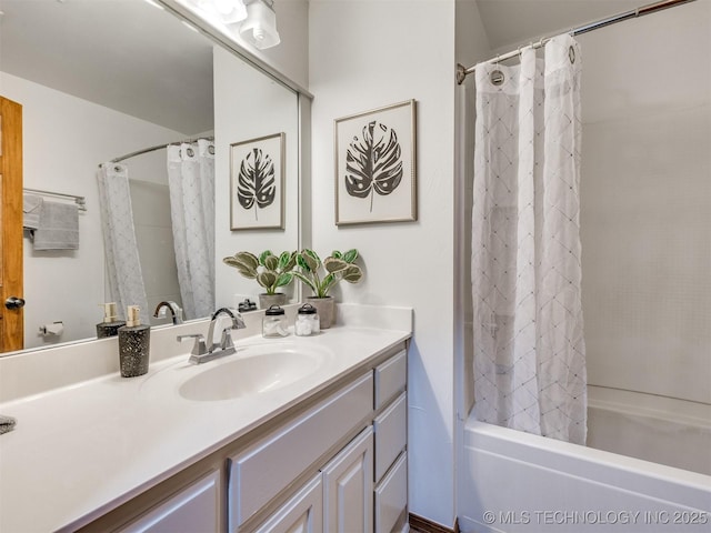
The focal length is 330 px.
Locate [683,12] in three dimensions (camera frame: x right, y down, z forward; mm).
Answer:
(1632, -1262, 1633)

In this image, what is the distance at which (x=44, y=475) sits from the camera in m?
0.47

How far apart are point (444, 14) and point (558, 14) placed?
90 cm

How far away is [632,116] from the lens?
176 cm

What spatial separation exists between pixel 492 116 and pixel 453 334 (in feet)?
2.92

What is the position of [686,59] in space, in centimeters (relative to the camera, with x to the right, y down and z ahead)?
(166, -104, 165)

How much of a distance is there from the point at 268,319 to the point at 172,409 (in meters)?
0.63

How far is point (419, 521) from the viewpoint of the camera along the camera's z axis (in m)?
1.36

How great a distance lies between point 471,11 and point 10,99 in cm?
174

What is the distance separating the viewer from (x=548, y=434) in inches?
48.9

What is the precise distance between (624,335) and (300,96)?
2117mm

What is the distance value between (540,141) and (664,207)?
1028 millimetres

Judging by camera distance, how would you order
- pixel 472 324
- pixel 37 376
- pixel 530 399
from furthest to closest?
pixel 472 324 > pixel 530 399 > pixel 37 376

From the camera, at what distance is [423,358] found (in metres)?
1.36

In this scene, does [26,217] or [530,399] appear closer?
[26,217]

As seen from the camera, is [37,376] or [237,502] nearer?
[237,502]

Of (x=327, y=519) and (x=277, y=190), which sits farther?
(x=277, y=190)

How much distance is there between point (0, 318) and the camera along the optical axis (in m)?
0.74

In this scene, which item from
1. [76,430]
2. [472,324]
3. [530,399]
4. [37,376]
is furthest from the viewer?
[472,324]

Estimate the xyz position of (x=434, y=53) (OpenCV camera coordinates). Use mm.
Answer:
(320, -856, 1321)

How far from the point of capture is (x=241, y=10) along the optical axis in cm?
115

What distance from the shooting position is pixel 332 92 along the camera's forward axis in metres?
1.57

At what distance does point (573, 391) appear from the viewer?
1212mm
